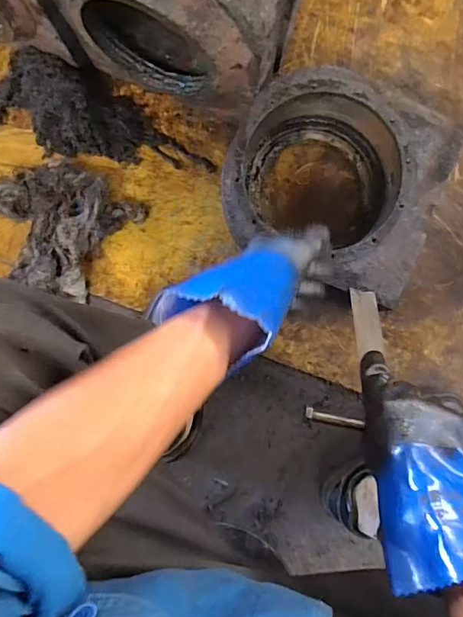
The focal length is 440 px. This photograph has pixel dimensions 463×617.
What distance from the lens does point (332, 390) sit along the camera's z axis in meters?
0.73

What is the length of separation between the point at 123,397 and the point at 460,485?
11.54 inches

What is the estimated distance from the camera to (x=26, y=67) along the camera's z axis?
70.4cm

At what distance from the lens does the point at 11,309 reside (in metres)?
0.29

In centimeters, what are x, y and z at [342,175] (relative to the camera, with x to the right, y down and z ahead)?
(18.5, -22.2, 73.3)

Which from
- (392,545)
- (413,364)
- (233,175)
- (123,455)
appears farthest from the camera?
(413,364)

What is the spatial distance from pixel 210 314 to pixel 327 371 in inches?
16.82

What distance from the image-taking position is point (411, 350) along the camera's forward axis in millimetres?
735

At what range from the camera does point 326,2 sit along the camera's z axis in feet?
2.48

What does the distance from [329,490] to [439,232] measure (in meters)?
0.46

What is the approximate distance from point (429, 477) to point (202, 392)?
8.32 inches

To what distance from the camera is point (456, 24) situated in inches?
29.32

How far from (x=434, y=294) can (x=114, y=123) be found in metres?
0.59

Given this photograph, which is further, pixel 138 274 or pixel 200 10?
pixel 138 274

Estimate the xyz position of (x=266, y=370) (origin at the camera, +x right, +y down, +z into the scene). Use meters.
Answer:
(0.060, 0.106, 0.753)

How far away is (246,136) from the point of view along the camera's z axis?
631 mm

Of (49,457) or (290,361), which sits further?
(290,361)

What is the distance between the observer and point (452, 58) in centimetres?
74.4

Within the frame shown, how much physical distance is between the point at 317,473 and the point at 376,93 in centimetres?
59.8

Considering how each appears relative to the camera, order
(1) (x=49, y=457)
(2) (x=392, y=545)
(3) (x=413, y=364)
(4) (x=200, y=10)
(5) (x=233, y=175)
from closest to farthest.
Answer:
(1) (x=49, y=457) < (2) (x=392, y=545) < (4) (x=200, y=10) < (5) (x=233, y=175) < (3) (x=413, y=364)

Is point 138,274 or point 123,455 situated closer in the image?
point 123,455

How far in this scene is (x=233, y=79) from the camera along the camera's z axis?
0.58 metres

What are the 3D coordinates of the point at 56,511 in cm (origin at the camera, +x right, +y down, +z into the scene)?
(-9.4, 10.9, 23.8)
